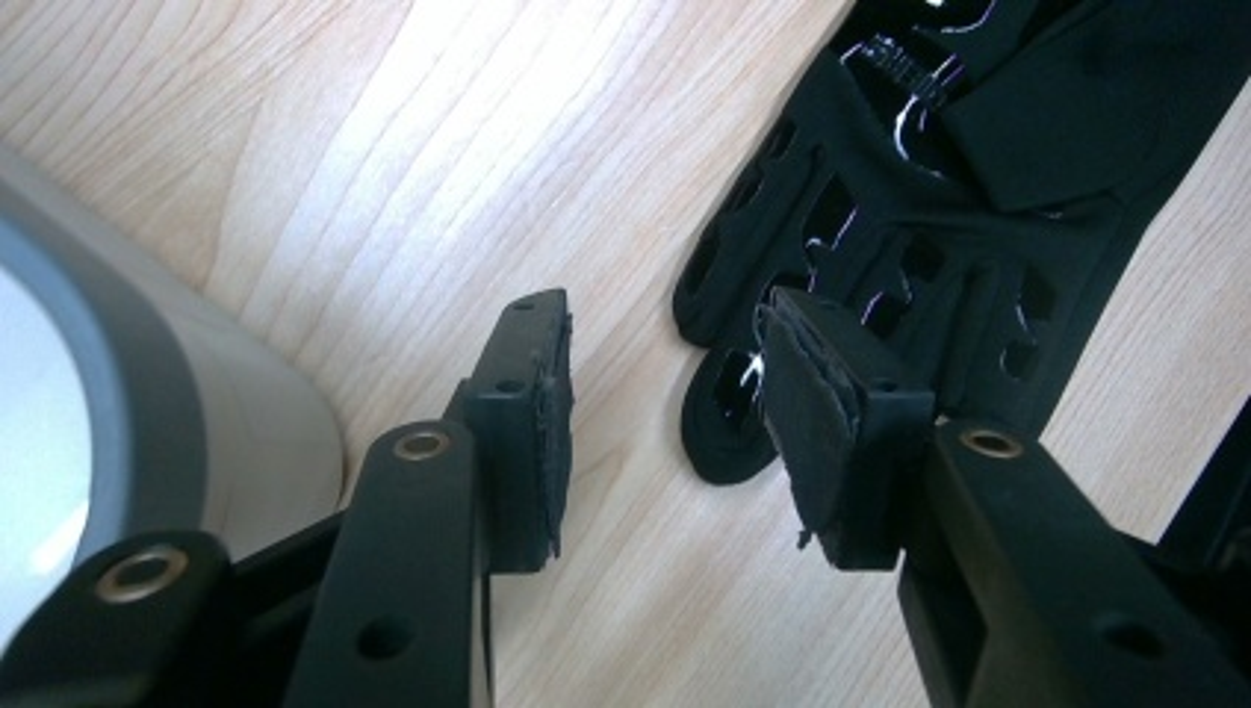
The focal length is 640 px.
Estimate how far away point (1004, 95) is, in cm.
16.2
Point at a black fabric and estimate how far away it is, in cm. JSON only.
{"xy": [957, 181], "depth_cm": 16.3}
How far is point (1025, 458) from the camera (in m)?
0.071
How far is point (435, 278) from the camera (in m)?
0.165
